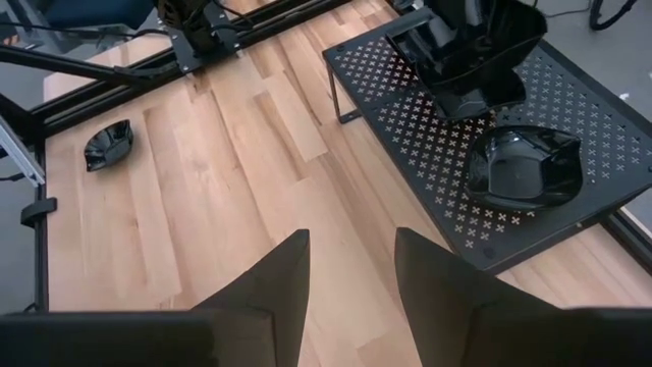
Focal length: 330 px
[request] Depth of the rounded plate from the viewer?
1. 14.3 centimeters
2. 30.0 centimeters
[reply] 2.
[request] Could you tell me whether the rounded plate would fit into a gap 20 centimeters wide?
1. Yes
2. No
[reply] 1.
